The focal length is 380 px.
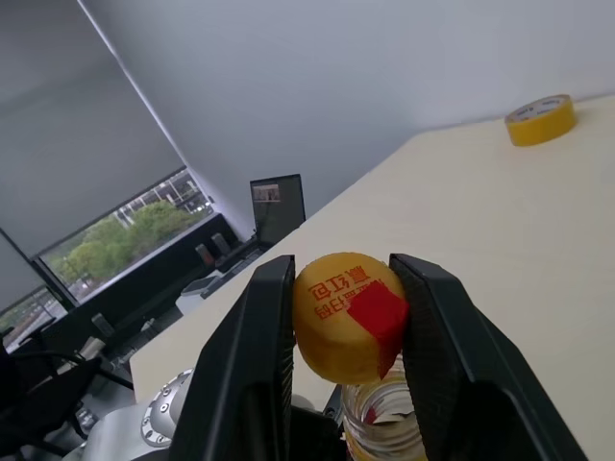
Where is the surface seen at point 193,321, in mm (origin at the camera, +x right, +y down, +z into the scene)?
(-185, 153, 647)

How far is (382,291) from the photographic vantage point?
0.085 m

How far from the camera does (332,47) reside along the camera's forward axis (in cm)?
89.2

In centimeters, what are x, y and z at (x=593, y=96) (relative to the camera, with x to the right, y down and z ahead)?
(43.4, -20.2, 56.1)

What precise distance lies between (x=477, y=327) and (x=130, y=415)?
245mm

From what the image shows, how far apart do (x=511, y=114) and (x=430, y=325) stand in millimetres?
627

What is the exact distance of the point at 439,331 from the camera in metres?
0.066

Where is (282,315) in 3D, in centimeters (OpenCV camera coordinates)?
(-0.4, 1.5, 7.0)

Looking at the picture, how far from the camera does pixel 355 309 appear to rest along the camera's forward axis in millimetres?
82

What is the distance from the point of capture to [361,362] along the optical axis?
80 mm

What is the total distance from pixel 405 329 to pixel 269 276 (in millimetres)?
32

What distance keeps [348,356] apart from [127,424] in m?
0.216

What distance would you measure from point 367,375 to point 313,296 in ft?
0.067

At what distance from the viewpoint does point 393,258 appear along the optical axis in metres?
0.097

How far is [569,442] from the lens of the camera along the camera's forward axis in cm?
5.2

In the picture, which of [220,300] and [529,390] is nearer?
[529,390]

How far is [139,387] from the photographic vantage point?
1.794ft

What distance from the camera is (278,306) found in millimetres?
70

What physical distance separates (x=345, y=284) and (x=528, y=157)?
0.542m
